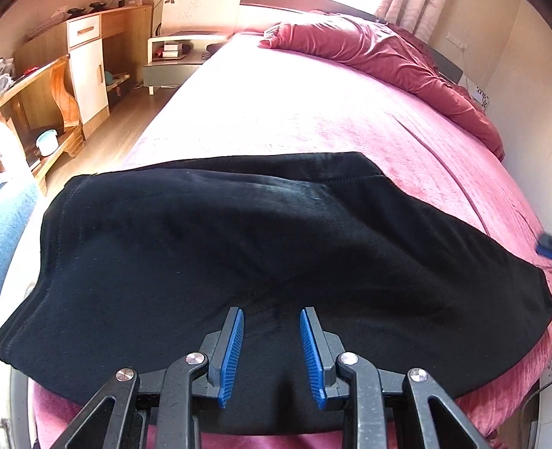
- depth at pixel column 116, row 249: 13.7 centimeters.
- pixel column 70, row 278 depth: 11.8 centimeters.
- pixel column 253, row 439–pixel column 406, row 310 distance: 14.8 centimeters.
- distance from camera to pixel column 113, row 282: 12.6 centimeters.
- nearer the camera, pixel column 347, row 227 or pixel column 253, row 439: Pixel column 253, row 439.
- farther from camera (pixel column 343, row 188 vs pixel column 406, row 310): Pixel column 343, row 188.
